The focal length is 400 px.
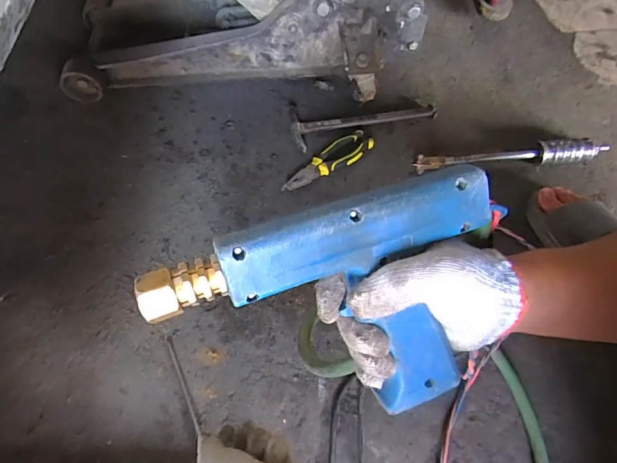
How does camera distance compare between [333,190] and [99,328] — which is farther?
[333,190]

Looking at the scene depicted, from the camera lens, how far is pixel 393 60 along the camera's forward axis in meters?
0.884

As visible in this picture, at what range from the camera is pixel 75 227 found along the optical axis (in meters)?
0.705

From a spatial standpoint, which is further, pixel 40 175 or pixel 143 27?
pixel 143 27

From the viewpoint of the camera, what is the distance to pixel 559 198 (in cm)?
69.4

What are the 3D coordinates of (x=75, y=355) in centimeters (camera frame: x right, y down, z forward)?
(-33.9, 18.1, 58.6)

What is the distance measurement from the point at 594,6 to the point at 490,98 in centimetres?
44.3

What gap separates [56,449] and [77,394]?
0.068 meters

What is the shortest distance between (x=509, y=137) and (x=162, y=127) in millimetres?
715

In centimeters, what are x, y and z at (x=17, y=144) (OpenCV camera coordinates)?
(-58.3, -17.5, 80.8)

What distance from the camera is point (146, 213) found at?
2.379ft

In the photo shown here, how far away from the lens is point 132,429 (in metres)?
0.543

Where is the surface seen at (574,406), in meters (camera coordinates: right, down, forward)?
(0.371, 0.243, 0.561)

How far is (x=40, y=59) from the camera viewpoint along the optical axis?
123.3cm

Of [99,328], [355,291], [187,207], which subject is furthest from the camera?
[187,207]

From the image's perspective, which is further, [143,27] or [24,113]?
[143,27]

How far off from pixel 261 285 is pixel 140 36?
40.58 inches

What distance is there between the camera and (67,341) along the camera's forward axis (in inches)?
23.54

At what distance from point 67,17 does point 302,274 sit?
1378 millimetres

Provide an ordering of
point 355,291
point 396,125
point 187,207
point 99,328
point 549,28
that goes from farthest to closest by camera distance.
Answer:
point 549,28
point 396,125
point 187,207
point 99,328
point 355,291

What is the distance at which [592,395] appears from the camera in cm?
56.3

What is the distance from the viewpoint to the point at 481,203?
25.0 centimetres

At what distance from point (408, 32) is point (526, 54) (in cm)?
34.3
